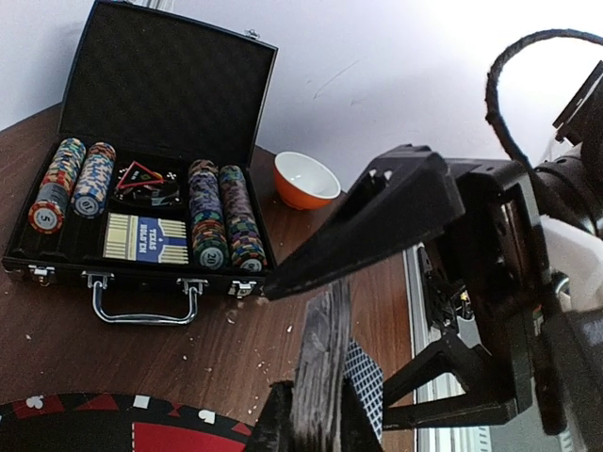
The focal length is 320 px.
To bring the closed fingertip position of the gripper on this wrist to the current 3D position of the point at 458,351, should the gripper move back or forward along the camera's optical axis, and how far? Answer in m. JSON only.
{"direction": "forward", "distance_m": 0.035}

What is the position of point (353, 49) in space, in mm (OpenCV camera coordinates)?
(83, -357, 534)

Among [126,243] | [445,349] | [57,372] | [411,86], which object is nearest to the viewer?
[445,349]

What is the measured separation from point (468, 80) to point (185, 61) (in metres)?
0.522

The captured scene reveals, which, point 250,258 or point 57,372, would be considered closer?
point 57,372

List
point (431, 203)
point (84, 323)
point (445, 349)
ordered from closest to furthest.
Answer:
1. point (431, 203)
2. point (445, 349)
3. point (84, 323)

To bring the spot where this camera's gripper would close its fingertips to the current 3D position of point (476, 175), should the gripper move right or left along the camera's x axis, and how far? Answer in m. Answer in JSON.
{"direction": "right", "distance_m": 0.058}

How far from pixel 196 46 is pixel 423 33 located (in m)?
0.410

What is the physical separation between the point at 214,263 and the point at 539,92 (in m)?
0.697

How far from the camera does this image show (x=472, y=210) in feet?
0.355

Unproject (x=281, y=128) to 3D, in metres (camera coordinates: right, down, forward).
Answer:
(-0.064, -0.232, 0.662)

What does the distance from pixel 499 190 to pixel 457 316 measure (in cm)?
48.0

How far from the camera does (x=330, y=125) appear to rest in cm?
64.3

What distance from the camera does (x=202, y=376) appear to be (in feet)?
0.854

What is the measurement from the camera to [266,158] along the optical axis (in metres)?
0.593

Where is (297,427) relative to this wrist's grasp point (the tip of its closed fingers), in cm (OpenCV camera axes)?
(-0.4, -0.6, -2.6)

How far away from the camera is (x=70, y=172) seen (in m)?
0.287

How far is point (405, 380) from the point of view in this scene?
130 mm

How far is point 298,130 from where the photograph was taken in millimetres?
660

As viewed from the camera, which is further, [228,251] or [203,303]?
[228,251]

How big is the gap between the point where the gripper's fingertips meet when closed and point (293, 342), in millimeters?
251

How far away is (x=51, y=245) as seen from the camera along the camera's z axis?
24.8 centimetres

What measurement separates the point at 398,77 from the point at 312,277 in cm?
58.8

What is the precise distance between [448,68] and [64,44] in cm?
70.3

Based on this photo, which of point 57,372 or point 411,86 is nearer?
point 57,372

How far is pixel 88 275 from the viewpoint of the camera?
237 millimetres

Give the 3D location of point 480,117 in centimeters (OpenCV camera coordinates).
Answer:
(35.3, -24.6, 56.5)
